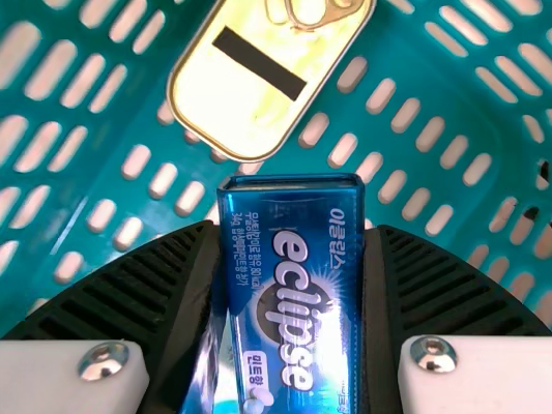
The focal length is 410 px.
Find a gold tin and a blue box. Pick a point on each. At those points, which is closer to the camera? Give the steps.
Gold tin: at (272, 54), depth ~ 17.3 cm
Blue box: at (292, 320), depth ~ 11.5 cm
Depths: 11.5 < 17.3
Closer: blue box
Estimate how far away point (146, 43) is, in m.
0.189
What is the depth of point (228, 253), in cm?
11.2
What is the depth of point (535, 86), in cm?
18.0
